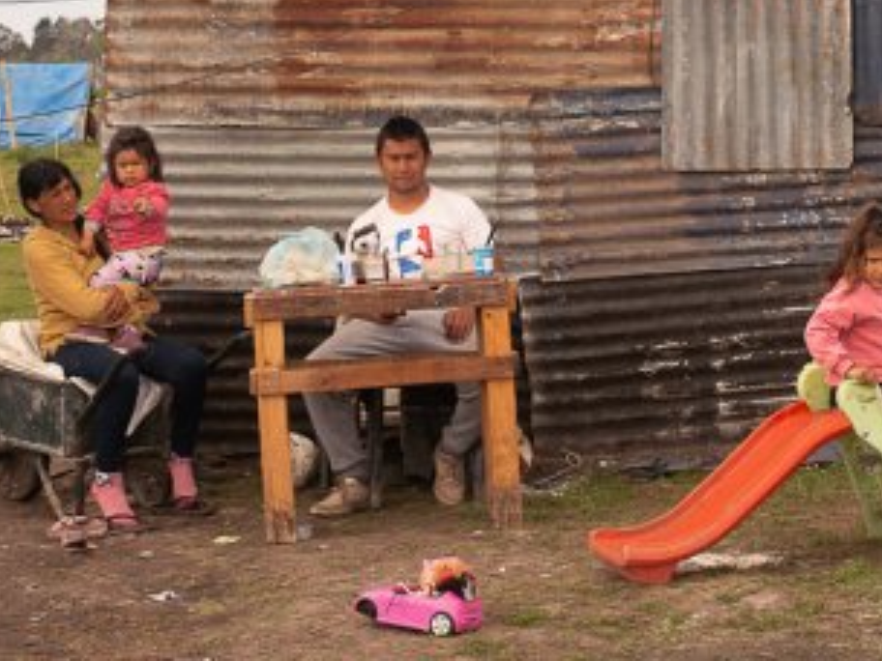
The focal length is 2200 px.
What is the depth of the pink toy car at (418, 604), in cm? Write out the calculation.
Edges: (358, 613), (482, 602)
True size ≈ 37.3 cm
Size in pixels = √((482 − 358)² + (613 − 602)²) = 124 px
Depth = focal length × true size ÷ size in pixels = 2200 × 37.3 ÷ 124 = 661.8 cm
